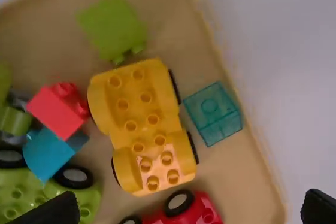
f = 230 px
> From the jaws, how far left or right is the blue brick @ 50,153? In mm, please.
left by 92
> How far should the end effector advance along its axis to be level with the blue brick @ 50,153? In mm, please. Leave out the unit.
57
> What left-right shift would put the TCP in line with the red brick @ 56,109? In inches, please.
left by 3.4
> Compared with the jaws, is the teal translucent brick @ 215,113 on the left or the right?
right
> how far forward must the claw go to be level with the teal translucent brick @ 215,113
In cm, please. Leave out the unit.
9.6
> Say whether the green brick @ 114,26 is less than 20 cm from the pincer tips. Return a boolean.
True
